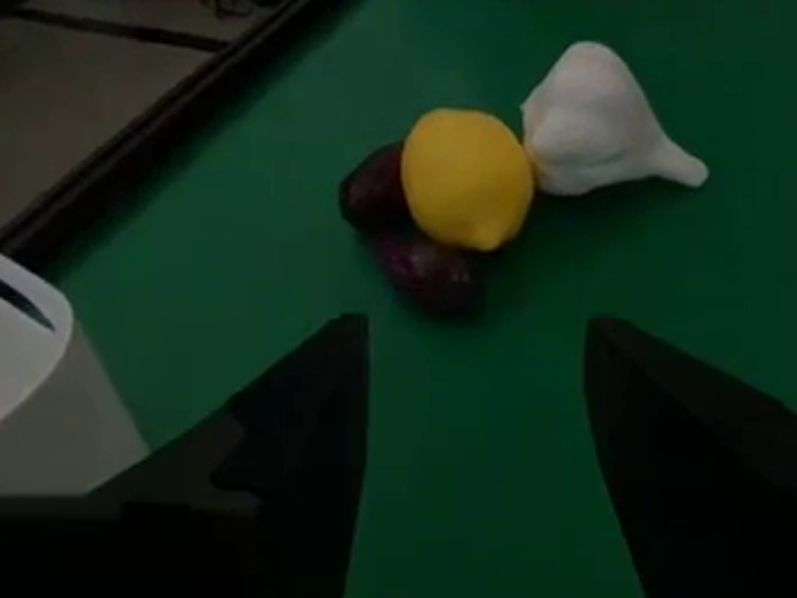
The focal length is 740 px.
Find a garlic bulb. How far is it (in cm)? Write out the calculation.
Pixel: (598, 127)
Endpoints: (540, 189), (648, 105)
Apparent span = sqrt((648 - 540)^2 + (189 - 105)^2) = 137 px
Physical span ≈ 5.3 cm
Depth = focal length * physical span / apparent span = 740 * 5.3 / 137 = 28.6 cm
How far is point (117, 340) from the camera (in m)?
0.30
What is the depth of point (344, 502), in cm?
8.6
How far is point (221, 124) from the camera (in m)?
0.40
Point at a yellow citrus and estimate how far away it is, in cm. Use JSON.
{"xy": [466, 179], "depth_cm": 27.3}
